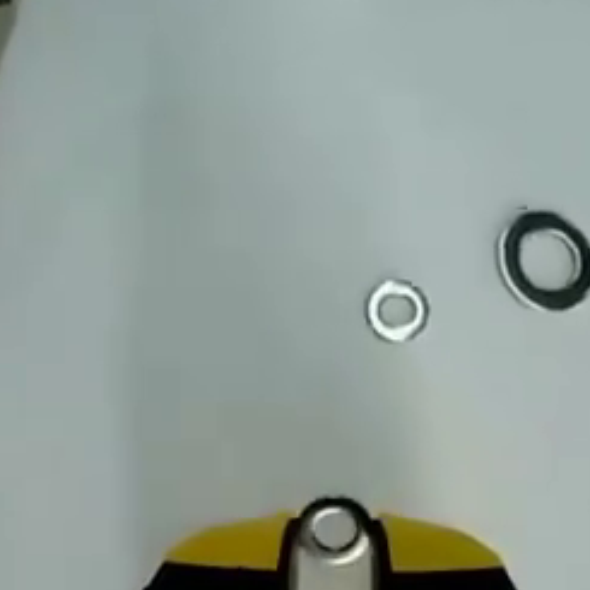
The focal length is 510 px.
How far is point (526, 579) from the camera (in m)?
0.126
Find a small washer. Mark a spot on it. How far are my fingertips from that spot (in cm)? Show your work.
Where the fingertips would meet: at (329, 532), depth ≈ 12.5 cm
Small washer: at (396, 333), depth ≈ 15.1 cm
Forward = object depth − fingertip depth = 15.1 − 12.5 = 2.6 cm
Right of the fingertips ≈ 2.0 cm
Down from the fingertips ≈ -5.1 cm
Total distance = √(forward² + right² + down²) = √(2.6² + 2.0² + (-5.1)²) = 6.1 cm
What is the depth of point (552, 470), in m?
0.136
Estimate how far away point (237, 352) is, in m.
0.152
